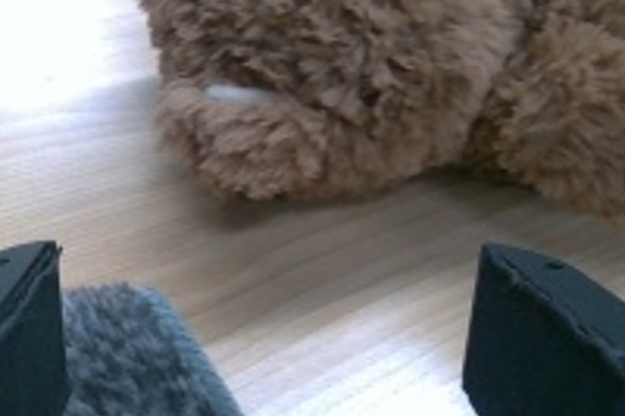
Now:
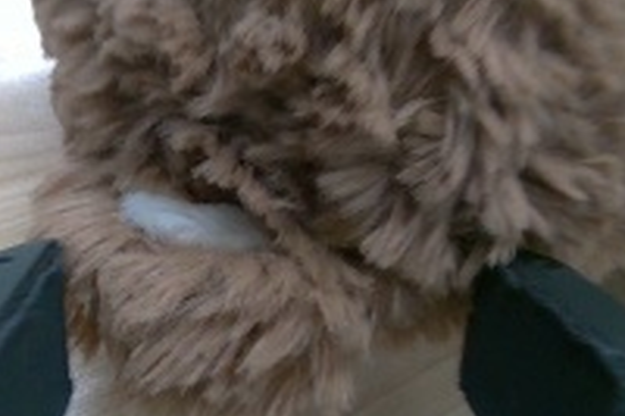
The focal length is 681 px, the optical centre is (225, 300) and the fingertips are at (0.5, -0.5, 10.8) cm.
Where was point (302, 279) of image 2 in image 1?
[292, 109]
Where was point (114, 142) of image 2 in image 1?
[204, 63]
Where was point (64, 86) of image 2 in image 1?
[182, 38]
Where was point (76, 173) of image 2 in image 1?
[183, 82]
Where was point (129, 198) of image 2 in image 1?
[210, 87]
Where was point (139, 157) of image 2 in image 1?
[216, 68]
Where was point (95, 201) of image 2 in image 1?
[193, 90]
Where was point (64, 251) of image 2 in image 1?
[171, 121]
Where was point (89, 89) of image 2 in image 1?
[193, 38]
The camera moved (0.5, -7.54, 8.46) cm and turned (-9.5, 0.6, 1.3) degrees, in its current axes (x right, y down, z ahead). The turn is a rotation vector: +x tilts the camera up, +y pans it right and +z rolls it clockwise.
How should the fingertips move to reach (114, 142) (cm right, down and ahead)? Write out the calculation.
In image 1: (204, 63)
Lens distortion: small
Without the rotation = (204, 63) rotated by (9.5, -0.6, -1.3) degrees = (188, -72)
Disparity in y = -72 - 142 = -214 px
Pixels from centre = -72 - 300 = -372 px
Depth = (focal length * move down - pixels from centre * move ahead) / disparity = (681 * (-7.54) - (-372) * 8.46) / (-214) = (-5134.74 - (-3147.12)) / (-214) = -1987.62 / (-214) = 9.3 cm
Right of the camera = (x - centre x) * depth / focal length = (114 - 225) * 9.3 / 681 = -1.5 cm
Down from the camera = (y - centre y) * depth / focal length = (142 - 300) * 9.3 / 681 = -2.2 cm
From the fingertips = (right, down, depth) - fingertips = (-1.5, -2.2, 9.3) - (0.5, -0.5, 10.8) = (-2.0, -1.7, -1.5) cm
If I closed now, would that point be between the fingertips? no
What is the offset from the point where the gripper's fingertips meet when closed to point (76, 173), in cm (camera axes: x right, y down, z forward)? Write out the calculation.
In image 1: (183, 82)
Lens distortion: small
Without the rotation = (183, 82) rotated by (9.5, -0.6, -1.3) degrees = (166, -50)
Disparity in y = -50 - 173 = -223 px
Pixels from centre = -50 - 300 = -350 px
Depth = (focal length * move down - pixels from centre * move ahead) / disparity = (681 * (-7.54) - (-350) * 8.46) / (-223) = (-5134.74 - (-2961)) / (-223) = -2173.74 / (-223) = 9.7 cm
Right of the camera = (x - centre x) * depth / focal length = (76 - 225) * 9.7 / 681 = -2.1 cm
Down from the camera = (y - centre y) * depth / focal length = (173 - 300) * 9.7 / 681 = -1.8 cm
From the fingertips = (right, down, depth) - fingertips = (-2.1, -1.8, 9.7) - (0.5, -0.5, 10.8) = (-2.6, -1.3, -1.1) cm
If I closed now, would that point be between the fingertips? maybe
